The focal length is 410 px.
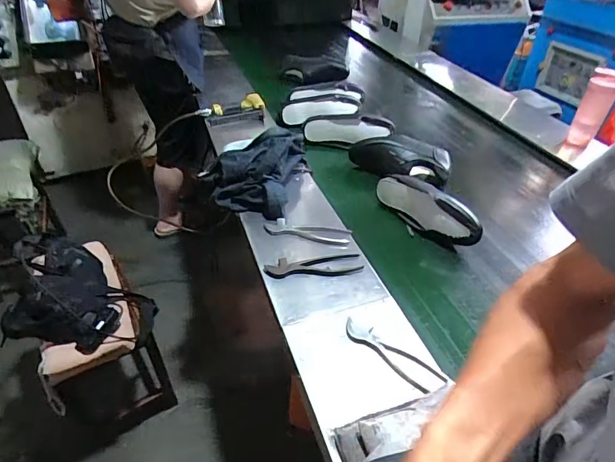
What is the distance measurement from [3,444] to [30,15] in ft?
5.89

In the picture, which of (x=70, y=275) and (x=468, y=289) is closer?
(x=468, y=289)

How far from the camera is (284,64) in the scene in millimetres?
1671

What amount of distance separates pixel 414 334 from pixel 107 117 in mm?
2075

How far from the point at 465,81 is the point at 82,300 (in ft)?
5.95

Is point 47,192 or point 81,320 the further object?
point 47,192

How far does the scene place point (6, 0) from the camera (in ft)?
6.10

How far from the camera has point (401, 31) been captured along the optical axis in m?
2.59

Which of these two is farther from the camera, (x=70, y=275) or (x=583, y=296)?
(x=70, y=275)

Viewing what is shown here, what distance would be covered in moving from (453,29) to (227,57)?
57.77 inches

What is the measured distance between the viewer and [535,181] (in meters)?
1.39

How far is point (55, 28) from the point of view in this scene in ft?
6.21

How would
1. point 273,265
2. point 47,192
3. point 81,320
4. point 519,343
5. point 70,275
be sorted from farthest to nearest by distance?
point 47,192 → point 70,275 → point 81,320 → point 273,265 → point 519,343

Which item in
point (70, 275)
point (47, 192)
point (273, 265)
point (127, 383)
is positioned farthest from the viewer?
point (47, 192)

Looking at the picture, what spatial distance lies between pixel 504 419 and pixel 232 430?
1.22m

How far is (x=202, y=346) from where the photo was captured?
1.51 meters

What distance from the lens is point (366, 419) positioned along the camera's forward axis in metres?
0.58

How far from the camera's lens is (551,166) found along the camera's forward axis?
1.40 meters

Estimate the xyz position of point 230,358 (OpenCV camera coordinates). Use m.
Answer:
(-0.277, 0.459, 1.489)

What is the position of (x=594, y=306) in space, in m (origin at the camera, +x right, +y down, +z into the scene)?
(0.240, 0.063, 0.341)

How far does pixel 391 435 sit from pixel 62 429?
3.577ft

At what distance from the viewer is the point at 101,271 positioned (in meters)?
1.17

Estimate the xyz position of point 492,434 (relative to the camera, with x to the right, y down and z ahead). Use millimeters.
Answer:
(133, 146, 294)
